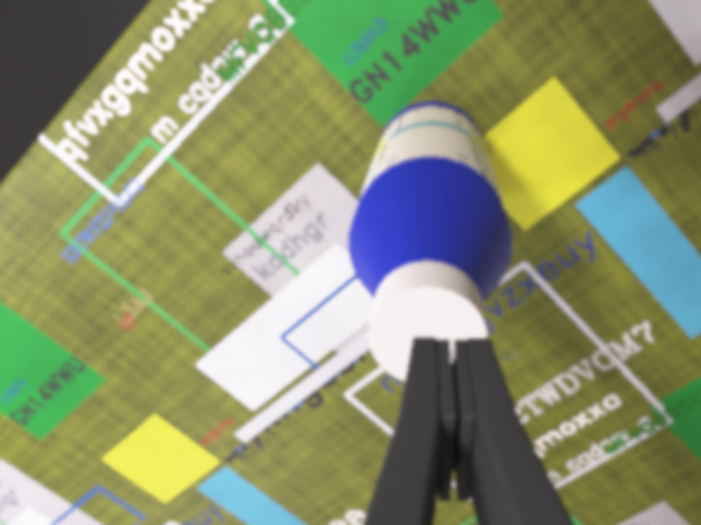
What is the depth gap between the gripper fingertips and the bottle, along the approach direction only? (Unit: inches) Answer in JSON. Answer: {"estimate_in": 2.0}
how much do we translate the arm in the plane normal to the approach direction to target the bottle
(Unit: inches) Answer in JSON. Count left and up as positive. Answer: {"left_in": 0.1, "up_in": 0.3}
is the spot at <596, 493> on the gripper's right side
Answer in JSON. Answer: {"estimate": true}
how much further forward from the gripper tips to the spot at <596, 493>
(Unit: inches) Answer in JSON. Answer: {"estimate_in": 7.3}
In the gripper frame, how far must I translate up or down so I'm aligned with the spot at <596, 493>? (Unit: inches) Answer in JSON. Count up as positive. Answer: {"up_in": -10.3}
